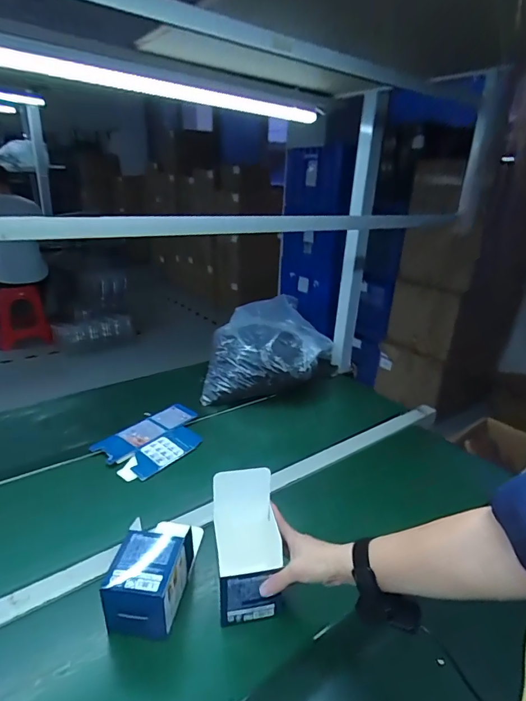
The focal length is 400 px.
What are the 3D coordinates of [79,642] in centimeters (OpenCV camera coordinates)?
(-23.8, 37.9, 52.3)

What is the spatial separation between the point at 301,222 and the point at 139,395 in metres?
0.68

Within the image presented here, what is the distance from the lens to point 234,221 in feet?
1.79

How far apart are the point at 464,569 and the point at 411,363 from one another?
199.5 cm

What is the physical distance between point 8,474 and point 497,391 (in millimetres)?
2394

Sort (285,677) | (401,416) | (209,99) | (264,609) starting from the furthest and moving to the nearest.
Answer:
(401,416) > (209,99) > (264,609) > (285,677)

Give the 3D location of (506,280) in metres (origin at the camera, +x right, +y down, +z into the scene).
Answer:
(1.220, -0.350, 2.017)

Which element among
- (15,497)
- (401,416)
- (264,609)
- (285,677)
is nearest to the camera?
(285,677)

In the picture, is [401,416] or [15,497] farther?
[401,416]

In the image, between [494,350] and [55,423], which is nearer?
[55,423]

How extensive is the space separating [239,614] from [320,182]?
264.5cm

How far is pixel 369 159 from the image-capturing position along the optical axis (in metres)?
1.07

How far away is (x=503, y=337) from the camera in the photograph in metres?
2.25

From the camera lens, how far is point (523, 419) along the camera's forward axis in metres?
2.20

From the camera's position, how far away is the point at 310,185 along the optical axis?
269.0cm

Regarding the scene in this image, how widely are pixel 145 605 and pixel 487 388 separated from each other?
2.34m

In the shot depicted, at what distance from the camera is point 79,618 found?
1.788 feet

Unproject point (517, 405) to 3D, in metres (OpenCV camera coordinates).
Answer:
(1.413, 0.304, 2.237)

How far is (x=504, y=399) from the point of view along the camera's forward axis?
227.1cm

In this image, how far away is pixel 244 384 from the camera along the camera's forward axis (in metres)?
1.04

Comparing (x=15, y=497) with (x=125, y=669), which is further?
(x=15, y=497)

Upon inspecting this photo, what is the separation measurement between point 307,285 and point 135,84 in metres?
1.98

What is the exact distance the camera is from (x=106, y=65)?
0.77m
